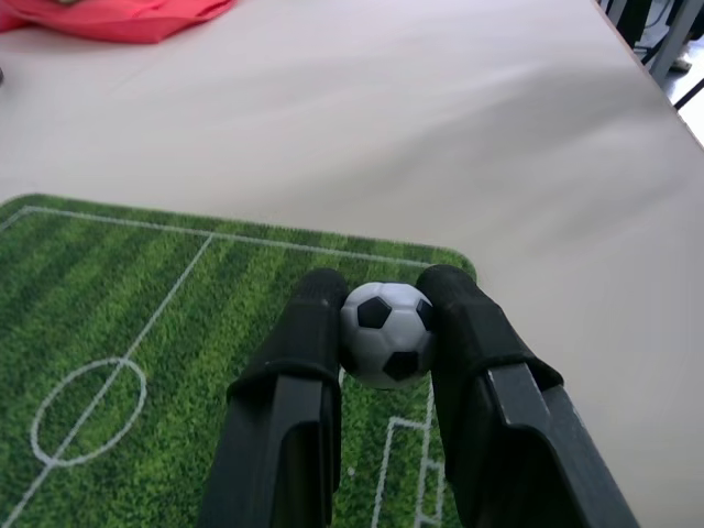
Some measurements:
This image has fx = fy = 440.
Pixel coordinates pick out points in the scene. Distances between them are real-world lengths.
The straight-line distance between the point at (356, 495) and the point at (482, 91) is 291 mm.
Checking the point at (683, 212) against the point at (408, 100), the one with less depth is the point at (683, 212).
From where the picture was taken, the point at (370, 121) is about 291 mm away.
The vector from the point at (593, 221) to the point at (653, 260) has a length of 31 mm.
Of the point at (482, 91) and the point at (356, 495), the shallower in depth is the point at (356, 495).
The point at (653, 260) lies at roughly 185 mm from the camera.
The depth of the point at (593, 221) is 205 mm.
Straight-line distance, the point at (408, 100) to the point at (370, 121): 42 mm.
